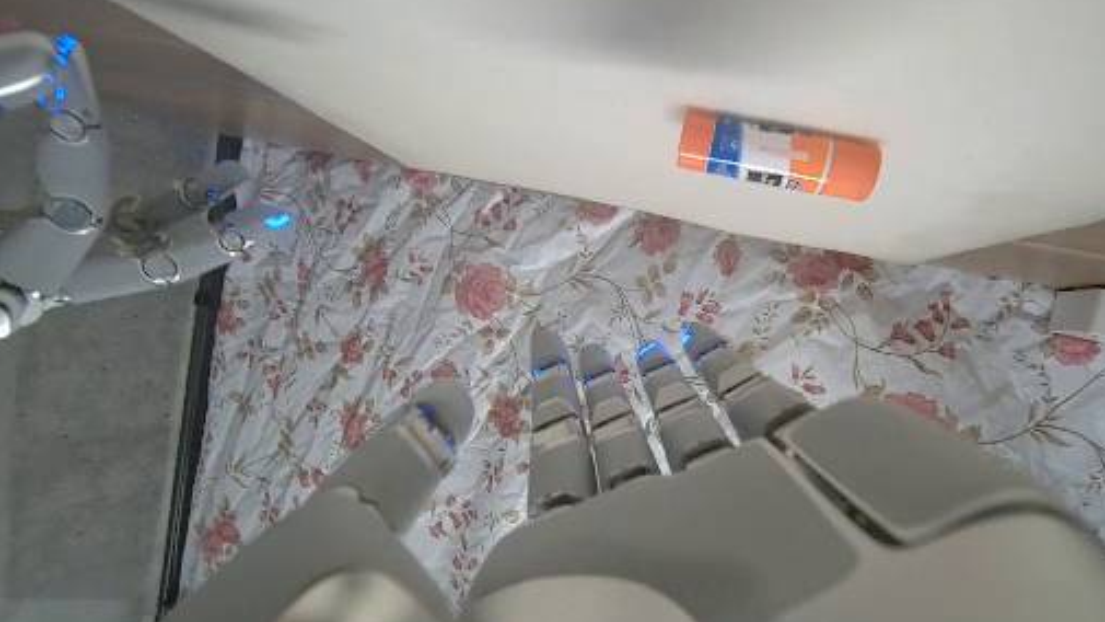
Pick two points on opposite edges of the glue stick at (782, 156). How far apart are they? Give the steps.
Real span: about 10.7 cm
Edge pixels: (679, 138), (879, 174)
Span in the image = sqrt((879 - 679)^2 + (174 - 138)^2) = 203 px
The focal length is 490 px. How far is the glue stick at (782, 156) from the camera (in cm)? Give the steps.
Depth = focal length * real span / span in the image = 490 * 10.7 / 203 = 25.8 cm
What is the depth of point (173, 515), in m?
0.924
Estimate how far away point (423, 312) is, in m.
0.748
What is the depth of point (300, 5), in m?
0.244
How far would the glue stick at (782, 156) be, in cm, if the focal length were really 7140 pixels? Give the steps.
Depth = focal length * real span / span in the image = 7140 * 10.7 / 203 = 376.3 cm
